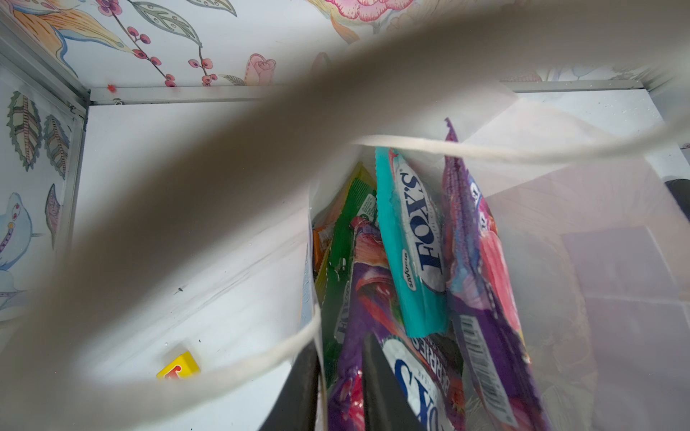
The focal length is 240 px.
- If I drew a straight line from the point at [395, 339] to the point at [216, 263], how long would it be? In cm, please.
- 27.2 cm
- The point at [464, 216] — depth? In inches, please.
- 5.0 in
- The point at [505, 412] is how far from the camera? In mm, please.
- 105 mm
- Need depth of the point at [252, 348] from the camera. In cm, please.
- 29.6 cm
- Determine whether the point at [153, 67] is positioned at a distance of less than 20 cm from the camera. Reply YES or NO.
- NO
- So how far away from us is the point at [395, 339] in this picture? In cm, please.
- 12.3 cm
